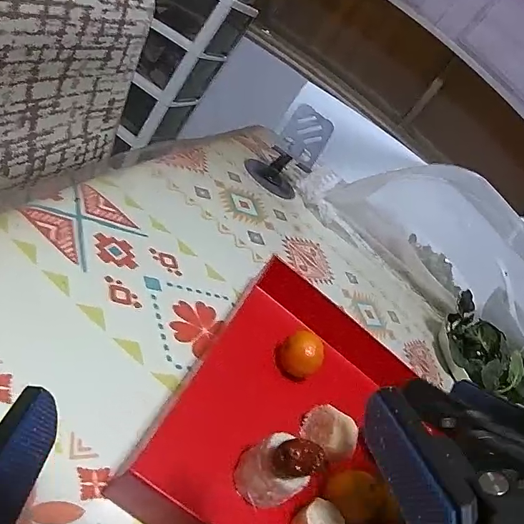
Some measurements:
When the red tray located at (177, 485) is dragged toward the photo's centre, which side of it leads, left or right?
right
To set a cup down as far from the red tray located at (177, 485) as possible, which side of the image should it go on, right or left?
right
